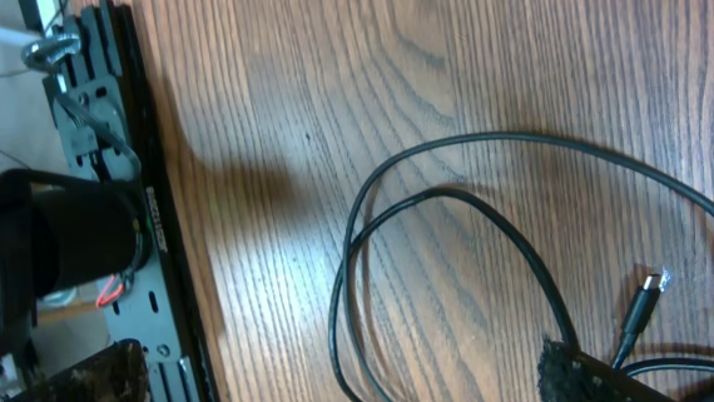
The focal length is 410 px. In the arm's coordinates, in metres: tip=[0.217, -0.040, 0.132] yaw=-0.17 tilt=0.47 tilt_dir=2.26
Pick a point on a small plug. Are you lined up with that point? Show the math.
Small plug: at (646, 298)
Spot straight below the gripper: (438, 244)
Error right in the image ≈ 0.097 m
Error up in the image ≈ -0.016 m
Image right, in the arm's axes = (cos(yaw), sin(yaw)) = (cos(-0.17), sin(-0.17)) = (0.986, -0.169)
Image up, in the arm's axes = (-sin(yaw), cos(yaw)) = (0.169, 0.986)
Move = error right × image right + error up × image up = 0.097 × (0.986, -0.169) + (-0.016) × (0.169, 0.986) = (0.093, -0.032) m
New position = tip + move = (0.217, -0.040) + (0.093, -0.032) = (0.310, -0.072) m
Distance to move = √(0.093² + (-0.032)²) = 0.098 m
Lined up (within 0.02 m)? 0.098 ≥ 0.02, so no
